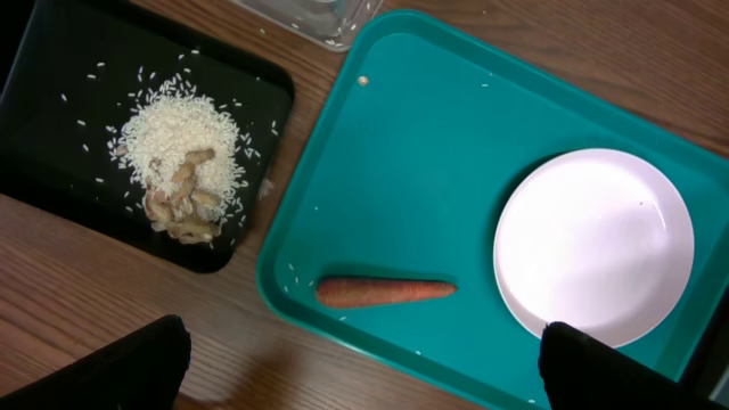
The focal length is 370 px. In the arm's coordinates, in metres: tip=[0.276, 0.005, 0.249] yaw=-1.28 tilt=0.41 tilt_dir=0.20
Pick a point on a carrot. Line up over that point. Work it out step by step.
Carrot: pixel (343, 292)
Where the gripper would land: (353, 229)
Error right in the image ≈ -0.009 m
Error up in the image ≈ -0.054 m
Image right, in the arm's axes = (cos(yaw), sin(yaw)) = (cos(-1.28), sin(-1.28)) = (0.287, -0.958)
Image up, in the arm's axes = (-sin(yaw), cos(yaw)) = (0.958, 0.287)
Move = error right × image right + error up × image up = -0.009 × (0.287, -0.958) + (-0.054) × (0.958, 0.287) = (-0.054, -0.007) m
New position = tip + move = (0.276, 0.005) + (-0.054, -0.007) = (0.222, -0.002) m
Distance to move = √((-0.054)² + (-0.007)²) = 0.054 m
Already lined up (within 0.02 m)? 0.054 ≥ 0.02, so no
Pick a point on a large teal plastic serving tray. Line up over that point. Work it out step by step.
Large teal plastic serving tray: pixel (431, 137)
Where the gripper would land: (353, 229)
Error right in the image ≈ 0.072 m
Error up in the image ≈ 0.087 m
Image right, in the arm's axes = (cos(yaw), sin(yaw)) = (cos(-1.28), sin(-1.28)) = (0.287, -0.958)
Image up, in the arm's axes = (-sin(yaw), cos(yaw)) = (0.958, 0.287)
Move = error right × image right + error up × image up = 0.072 × (0.287, -0.958) + 0.087 × (0.958, 0.287) = (0.104, -0.044) m
New position = tip + move = (0.276, 0.005) + (0.104, -0.044) = (0.380, -0.039) m
Distance to move = √(0.104² + (-0.044)²) = 0.113 m
Already lined up (within 0.02 m)? 0.113 ≥ 0.02, so no
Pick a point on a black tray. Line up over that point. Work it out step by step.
Black tray: pixel (84, 33)
Where the gripper would land: (353, 229)
Error right in the image ≈ -0.244 m
Error up in the image ≈ 0.176 m
Image right, in the arm's axes = (cos(yaw), sin(yaw)) = (cos(-1.28), sin(-1.28)) = (0.287, -0.958)
Image up, in the arm's axes = (-sin(yaw), cos(yaw)) = (0.958, 0.287)
Move = error right × image right + error up × image up = -0.244 × (0.287, -0.958) + 0.176 × (0.958, 0.287) = (0.099, 0.284) m
New position = tip + move = (0.276, 0.005) + (0.099, 0.284) = (0.375, 0.289) m
Distance to move = √(0.099² + 0.284²) = 0.301 m
Already lined up (within 0.02 m)? 0.301 ≥ 0.02, so no
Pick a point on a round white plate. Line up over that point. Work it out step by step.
Round white plate: pixel (594, 244)
Where the gripper would land: (353, 229)
Error right in the image ≈ 0.231 m
Error up in the image ≈ -0.013 m
Image right, in the arm's axes = (cos(yaw), sin(yaw)) = (cos(-1.28), sin(-1.28)) = (0.287, -0.958)
Image up, in the arm's axes = (-sin(yaw), cos(yaw)) = (0.958, 0.287)
Move = error right × image right + error up × image up = 0.231 × (0.287, -0.958) + (-0.013) × (0.958, 0.287) = (0.054, -0.225) m
New position = tip + move = (0.276, 0.005) + (0.054, -0.225) = (0.330, -0.220) m
Distance to move = √(0.054² + (-0.225)²) = 0.231 m
Already lined up (within 0.02 m)? 0.231 ≥ 0.02, so no
